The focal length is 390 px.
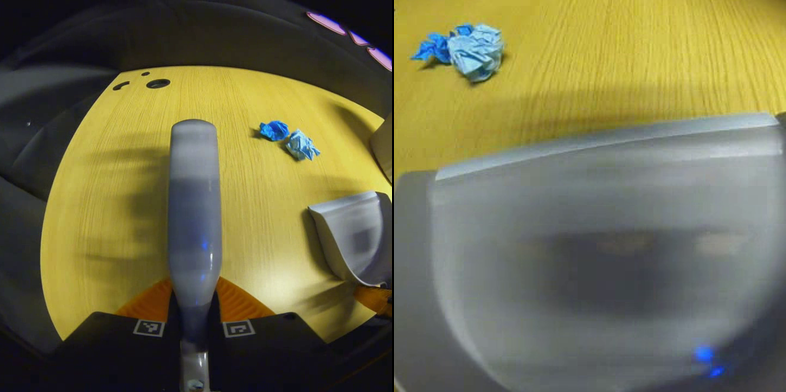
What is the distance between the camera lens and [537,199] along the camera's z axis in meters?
0.175

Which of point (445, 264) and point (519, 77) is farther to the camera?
point (519, 77)

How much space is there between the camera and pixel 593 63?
0.762ft

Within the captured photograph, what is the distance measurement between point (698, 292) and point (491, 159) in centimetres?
12.2

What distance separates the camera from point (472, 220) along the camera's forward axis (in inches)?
7.03

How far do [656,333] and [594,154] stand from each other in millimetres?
94

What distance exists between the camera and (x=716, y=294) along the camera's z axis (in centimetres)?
13.8

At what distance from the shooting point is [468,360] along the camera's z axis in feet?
0.459

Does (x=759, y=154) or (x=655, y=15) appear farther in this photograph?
(x=655, y=15)

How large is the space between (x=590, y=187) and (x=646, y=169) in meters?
0.027

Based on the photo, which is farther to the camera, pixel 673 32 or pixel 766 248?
pixel 673 32

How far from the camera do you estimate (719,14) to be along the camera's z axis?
23.9 cm

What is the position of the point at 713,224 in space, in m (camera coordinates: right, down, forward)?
(0.051, 0.012, 0.152)

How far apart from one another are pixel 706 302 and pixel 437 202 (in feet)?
0.466

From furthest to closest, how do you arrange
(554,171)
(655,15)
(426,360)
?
(655,15) > (554,171) > (426,360)

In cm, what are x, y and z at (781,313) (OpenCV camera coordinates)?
(7.4, 4.8, 12.5)

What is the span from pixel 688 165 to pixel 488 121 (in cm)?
12.7

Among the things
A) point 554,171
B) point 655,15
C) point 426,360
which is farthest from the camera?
point 655,15

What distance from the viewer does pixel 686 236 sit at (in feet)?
0.498

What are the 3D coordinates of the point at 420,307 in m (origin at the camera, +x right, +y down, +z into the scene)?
(-0.075, 0.052, 0.147)

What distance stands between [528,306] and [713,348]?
0.079m

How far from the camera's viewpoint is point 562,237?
0.538ft

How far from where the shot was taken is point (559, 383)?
0.431ft
